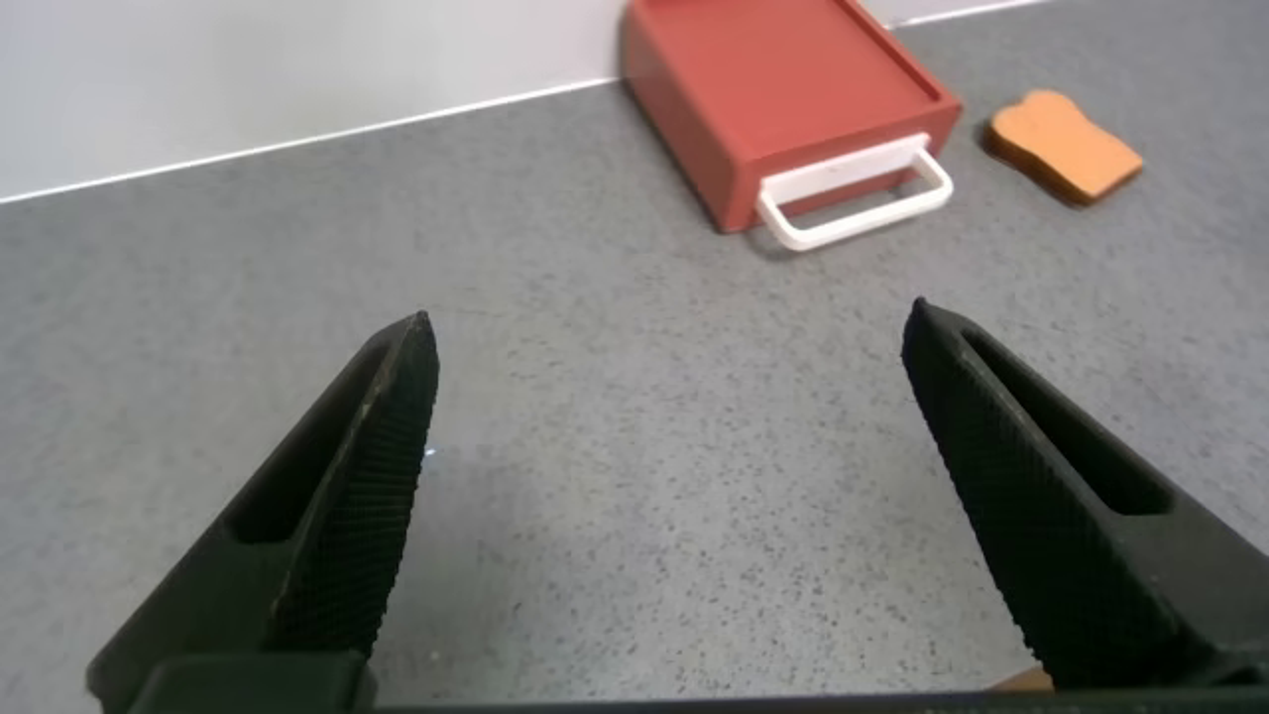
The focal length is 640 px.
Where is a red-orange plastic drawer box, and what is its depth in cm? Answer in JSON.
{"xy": [796, 108], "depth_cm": 48.3}
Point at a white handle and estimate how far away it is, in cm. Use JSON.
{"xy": [839, 171], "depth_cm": 48.8}
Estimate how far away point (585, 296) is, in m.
0.476
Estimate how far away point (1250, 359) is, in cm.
46.7
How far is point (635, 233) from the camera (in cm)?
51.1
